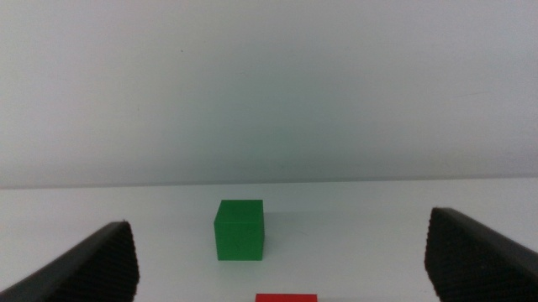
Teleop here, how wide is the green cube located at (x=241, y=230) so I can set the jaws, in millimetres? 55 mm
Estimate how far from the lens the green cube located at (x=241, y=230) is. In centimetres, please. 41.4 cm
